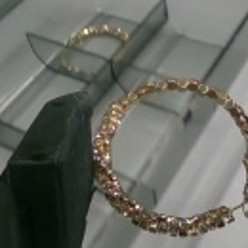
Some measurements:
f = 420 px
What's the depth of the surface at x=31, y=35 in this frame?
[a] 243mm
[b] 394mm
[a] 243mm
quick check: the surface at x=188, y=228 or the surface at x=138, y=73 closer to cam?
[a] the surface at x=138, y=73
[b] the surface at x=188, y=228
[b] the surface at x=188, y=228
camera to the surface at x=225, y=79 distance pls
[a] 209mm
[b] 141mm
[c] 311mm
[d] 463mm
[a] 209mm
Between the surface at x=105, y=161 and the surface at x=142, y=44, what's closest to the camera?
[a] the surface at x=105, y=161
[b] the surface at x=142, y=44
[a] the surface at x=105, y=161
What depth would a depth sensor at the camera report for the surface at x=113, y=29?
[a] 162mm
[b] 276mm
[c] 470mm
[d] 800mm
[b] 276mm
